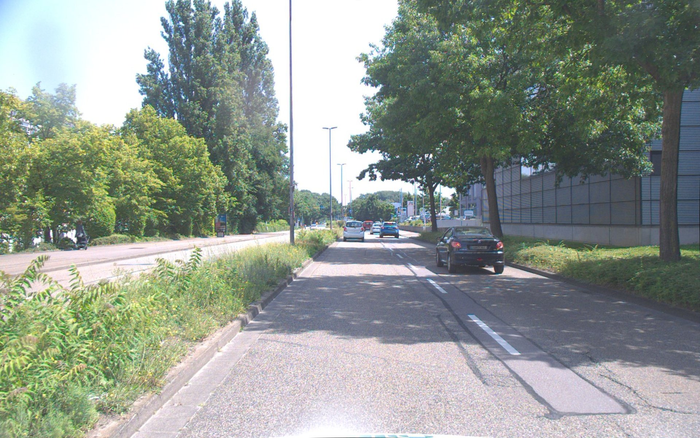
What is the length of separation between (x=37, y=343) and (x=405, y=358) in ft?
13.0

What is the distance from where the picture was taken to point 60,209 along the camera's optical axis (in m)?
33.5

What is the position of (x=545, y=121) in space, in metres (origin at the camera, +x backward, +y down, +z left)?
(-25.75, -3.92, -8.29)

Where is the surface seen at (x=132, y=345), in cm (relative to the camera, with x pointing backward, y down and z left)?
(-483, 101, 183)

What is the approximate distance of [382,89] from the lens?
85.8 feet

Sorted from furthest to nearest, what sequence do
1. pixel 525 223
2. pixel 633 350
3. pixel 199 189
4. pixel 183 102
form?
1. pixel 183 102
2. pixel 199 189
3. pixel 525 223
4. pixel 633 350

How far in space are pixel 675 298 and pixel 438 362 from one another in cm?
589

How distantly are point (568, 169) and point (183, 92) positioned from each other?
58490 millimetres

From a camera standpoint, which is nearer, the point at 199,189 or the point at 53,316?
the point at 53,316

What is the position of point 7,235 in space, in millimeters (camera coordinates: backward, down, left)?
(-27725, 891, 16391)

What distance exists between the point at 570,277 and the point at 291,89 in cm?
1318

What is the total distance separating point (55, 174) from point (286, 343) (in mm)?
29325

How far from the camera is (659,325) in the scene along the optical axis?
30.6 ft

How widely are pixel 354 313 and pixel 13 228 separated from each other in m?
24.0

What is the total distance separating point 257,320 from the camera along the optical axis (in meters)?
9.26

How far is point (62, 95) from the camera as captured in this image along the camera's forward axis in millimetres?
32102

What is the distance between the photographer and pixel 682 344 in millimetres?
7998

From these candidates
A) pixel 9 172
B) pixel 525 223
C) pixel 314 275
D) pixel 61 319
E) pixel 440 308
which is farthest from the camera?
pixel 525 223

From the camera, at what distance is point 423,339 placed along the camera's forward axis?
813 centimetres

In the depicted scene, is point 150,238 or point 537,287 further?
point 150,238

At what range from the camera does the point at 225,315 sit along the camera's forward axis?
27.4 feet

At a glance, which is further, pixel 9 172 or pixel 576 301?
pixel 9 172

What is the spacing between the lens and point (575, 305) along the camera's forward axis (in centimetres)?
1164
